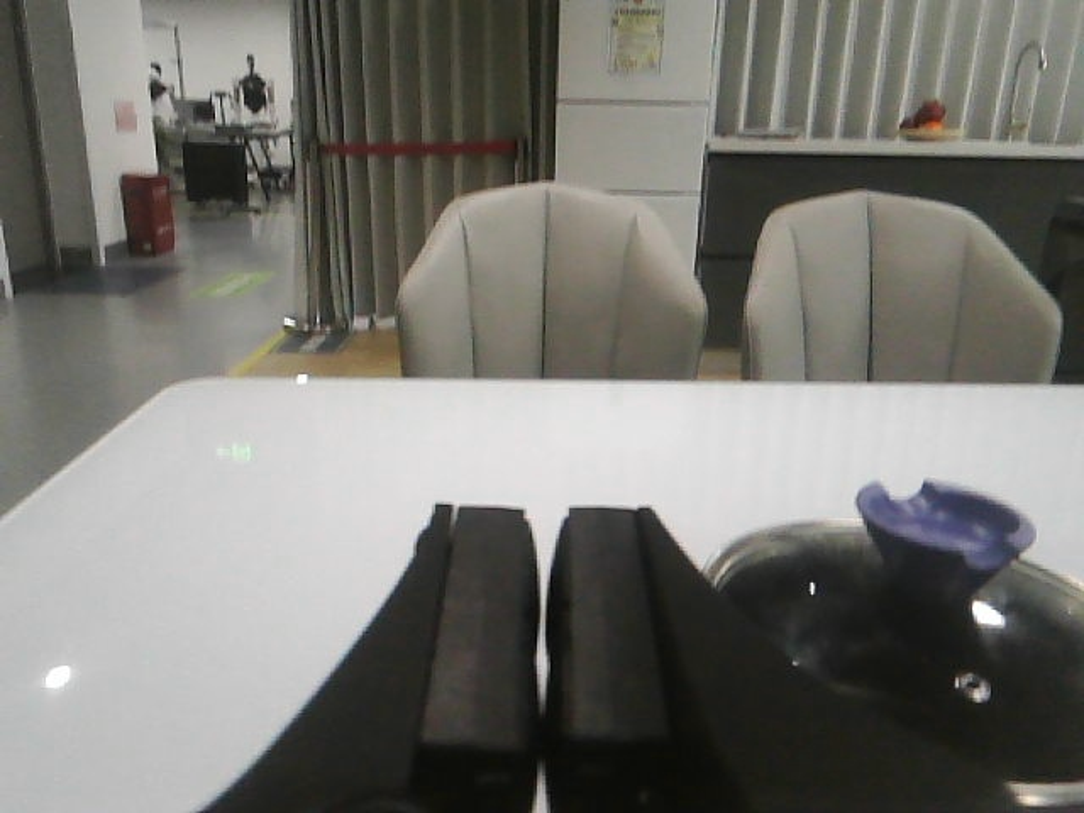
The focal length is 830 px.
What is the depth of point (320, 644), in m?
0.46
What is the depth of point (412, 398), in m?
0.86
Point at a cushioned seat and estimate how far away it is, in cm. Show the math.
Location: (536, 280)
Edges: (405, 279), (697, 282)
Apparent size = sqrt((697 - 405)^2 + (282 - 279)^2) = 292 px
Actual size ≈ 44.5 cm
Distance from the camera = focal length * actual size / apparent size = 830 * 44.5 / 292 = 126.5 cm
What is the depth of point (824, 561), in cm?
38.7
